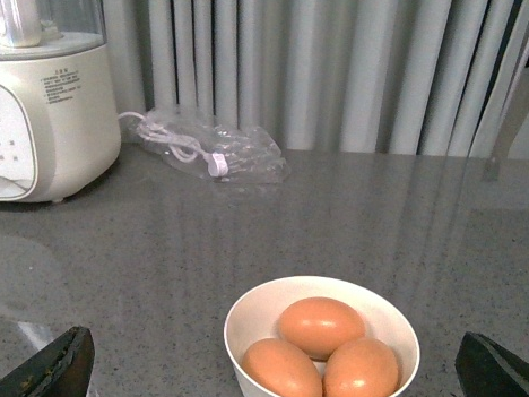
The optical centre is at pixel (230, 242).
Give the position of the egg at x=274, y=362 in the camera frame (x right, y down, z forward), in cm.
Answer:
(2.5, 7.0, 26.4)
